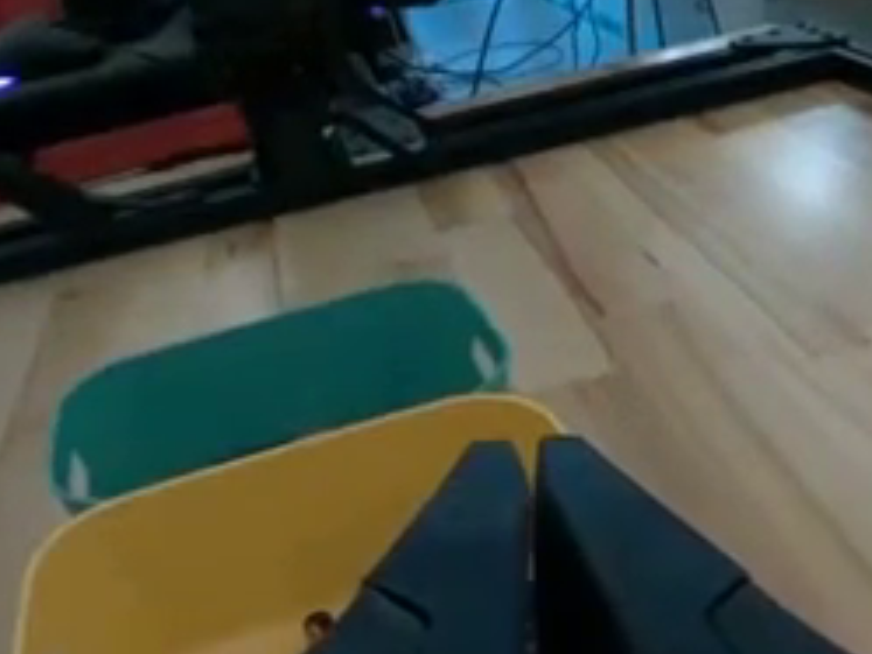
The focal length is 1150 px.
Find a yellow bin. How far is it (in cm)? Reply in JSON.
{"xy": [180, 578], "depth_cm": 34.2}
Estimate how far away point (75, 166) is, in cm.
105.0
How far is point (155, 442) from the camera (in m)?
0.438
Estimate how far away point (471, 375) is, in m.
0.429
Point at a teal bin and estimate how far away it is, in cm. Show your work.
Location: (390, 351)
Endpoints: (54, 449), (488, 324)
Size in pixels = √((488 - 54)² + (449 - 324)²) = 452 px
Actual size ≈ 16.0 cm
Distance from the camera = focal length · actual size / size in pixels = 1150 · 16.0 / 452 = 40.7 cm
